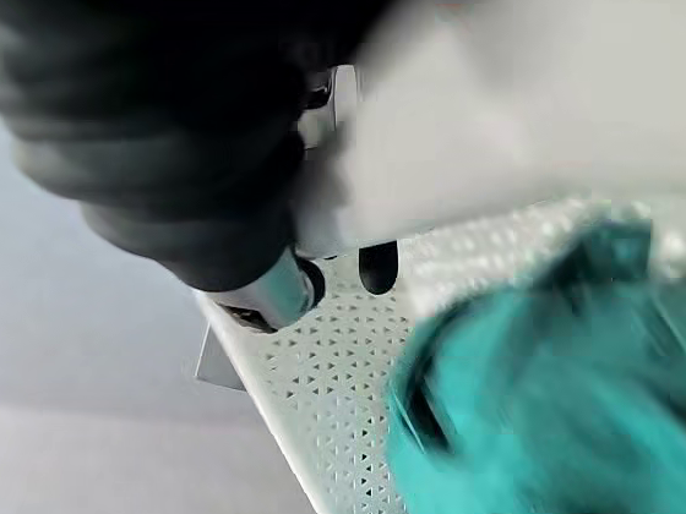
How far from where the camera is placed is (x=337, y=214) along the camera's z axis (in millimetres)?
83

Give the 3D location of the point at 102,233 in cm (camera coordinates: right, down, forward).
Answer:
(-4.9, -0.5, 7.9)

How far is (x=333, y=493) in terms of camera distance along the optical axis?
219 mm

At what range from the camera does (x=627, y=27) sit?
0.138ft

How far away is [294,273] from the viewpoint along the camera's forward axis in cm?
9.8

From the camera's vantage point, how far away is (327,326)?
0.807ft

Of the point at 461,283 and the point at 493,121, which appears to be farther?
the point at 461,283

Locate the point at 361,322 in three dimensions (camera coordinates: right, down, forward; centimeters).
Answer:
(1.3, 4.4, 25.6)

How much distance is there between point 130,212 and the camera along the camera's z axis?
0.212 feet

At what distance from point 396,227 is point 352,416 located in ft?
0.622

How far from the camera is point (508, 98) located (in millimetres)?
52

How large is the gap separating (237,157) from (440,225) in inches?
1.48

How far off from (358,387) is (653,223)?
0.172m

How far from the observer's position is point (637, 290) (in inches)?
4.99

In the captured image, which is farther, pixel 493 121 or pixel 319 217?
pixel 319 217

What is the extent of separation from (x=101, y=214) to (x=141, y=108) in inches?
1.31

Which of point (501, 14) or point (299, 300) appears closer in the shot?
point (501, 14)
